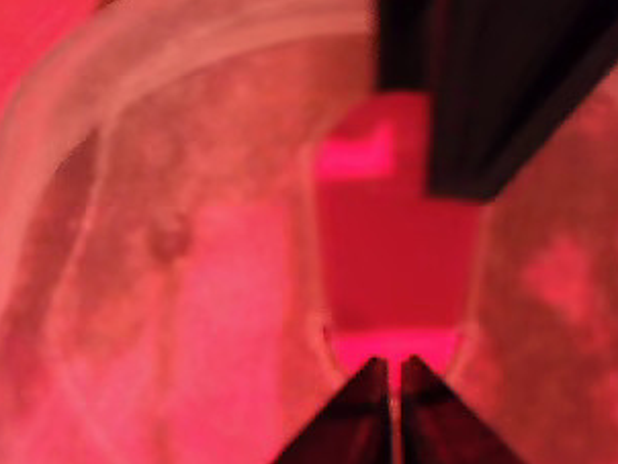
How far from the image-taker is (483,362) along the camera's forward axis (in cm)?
19.2

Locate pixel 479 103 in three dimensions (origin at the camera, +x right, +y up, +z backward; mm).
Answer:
(23, 18, -124)

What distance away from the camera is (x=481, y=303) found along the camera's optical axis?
0.200 metres

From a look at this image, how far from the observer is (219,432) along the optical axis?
0.186 meters

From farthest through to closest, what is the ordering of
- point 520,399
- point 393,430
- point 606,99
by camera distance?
1. point 606,99
2. point 520,399
3. point 393,430

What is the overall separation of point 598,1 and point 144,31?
160mm

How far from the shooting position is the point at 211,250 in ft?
0.690

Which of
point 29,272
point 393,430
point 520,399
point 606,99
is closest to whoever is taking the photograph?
point 393,430

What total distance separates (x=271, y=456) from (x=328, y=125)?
8.5 centimetres

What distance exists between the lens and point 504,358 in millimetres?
192

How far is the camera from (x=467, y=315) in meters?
0.198

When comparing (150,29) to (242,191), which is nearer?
(242,191)

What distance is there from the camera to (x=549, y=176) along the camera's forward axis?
0.715 feet

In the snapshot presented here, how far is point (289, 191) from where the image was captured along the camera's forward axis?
0.717 ft

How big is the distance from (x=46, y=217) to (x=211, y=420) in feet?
0.212

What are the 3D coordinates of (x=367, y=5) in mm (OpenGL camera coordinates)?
(16, 63, -252)

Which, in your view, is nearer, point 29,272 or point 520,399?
point 520,399

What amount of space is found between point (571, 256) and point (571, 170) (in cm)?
2.5

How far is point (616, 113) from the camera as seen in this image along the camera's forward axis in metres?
0.228

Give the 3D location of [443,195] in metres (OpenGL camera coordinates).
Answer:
(0.020, 0.005, -0.135)

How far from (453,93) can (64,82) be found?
144 millimetres

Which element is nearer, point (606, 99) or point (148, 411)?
point (148, 411)

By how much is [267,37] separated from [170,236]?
66 millimetres
